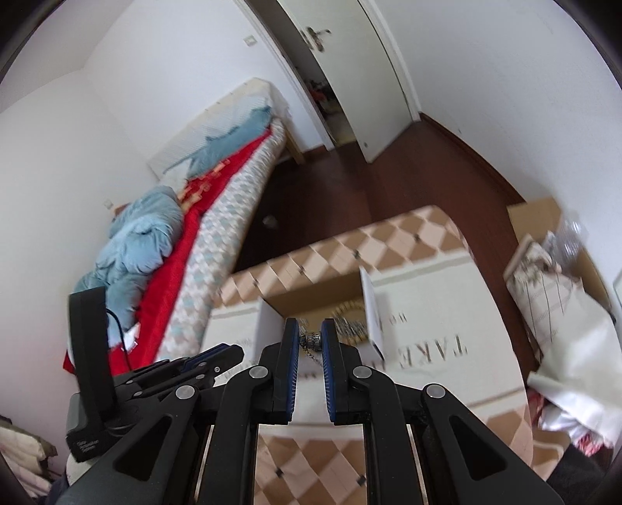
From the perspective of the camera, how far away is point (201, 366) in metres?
0.169

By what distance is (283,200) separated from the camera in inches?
70.31

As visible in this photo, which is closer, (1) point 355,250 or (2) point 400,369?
(2) point 400,369

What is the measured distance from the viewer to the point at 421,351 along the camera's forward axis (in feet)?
0.944

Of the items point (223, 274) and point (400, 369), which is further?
point (223, 274)

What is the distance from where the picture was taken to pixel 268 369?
0.078 m

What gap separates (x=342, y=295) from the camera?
0.388 metres

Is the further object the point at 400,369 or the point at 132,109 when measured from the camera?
the point at 132,109

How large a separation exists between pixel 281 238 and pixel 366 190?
0.596 meters

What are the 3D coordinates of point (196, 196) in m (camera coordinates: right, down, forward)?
(-0.704, -0.424, 1.343)

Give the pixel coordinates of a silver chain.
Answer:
(311,342)

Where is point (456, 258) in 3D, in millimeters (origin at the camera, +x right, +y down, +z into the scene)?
(247, -11, 347)

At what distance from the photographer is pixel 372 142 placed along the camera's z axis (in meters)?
1.532

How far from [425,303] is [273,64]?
6.919 feet

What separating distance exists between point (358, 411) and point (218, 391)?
47mm

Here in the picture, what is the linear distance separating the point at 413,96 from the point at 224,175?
1715mm

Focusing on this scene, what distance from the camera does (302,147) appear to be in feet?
6.759

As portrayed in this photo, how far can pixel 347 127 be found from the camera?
7.506 feet
